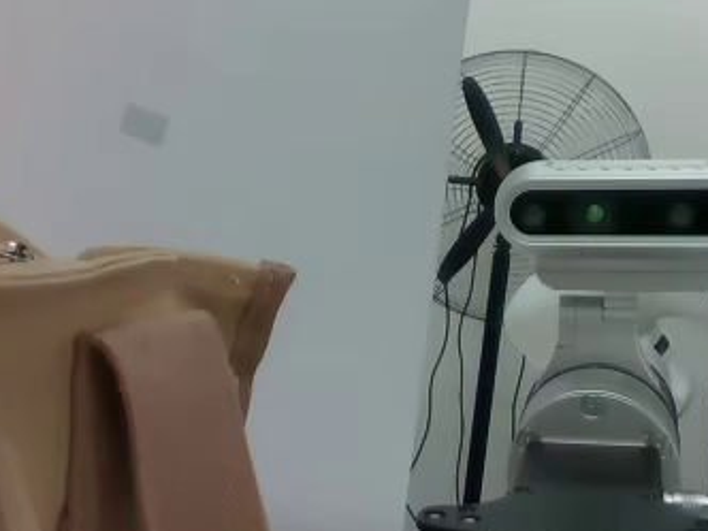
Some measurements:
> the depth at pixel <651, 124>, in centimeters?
232.8 cm.
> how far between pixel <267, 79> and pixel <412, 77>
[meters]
0.094 m.
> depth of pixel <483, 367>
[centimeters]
253.4 cm.
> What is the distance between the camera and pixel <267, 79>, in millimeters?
841 mm.
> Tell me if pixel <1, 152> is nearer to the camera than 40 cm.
No.
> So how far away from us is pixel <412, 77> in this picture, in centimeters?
83.2 cm.
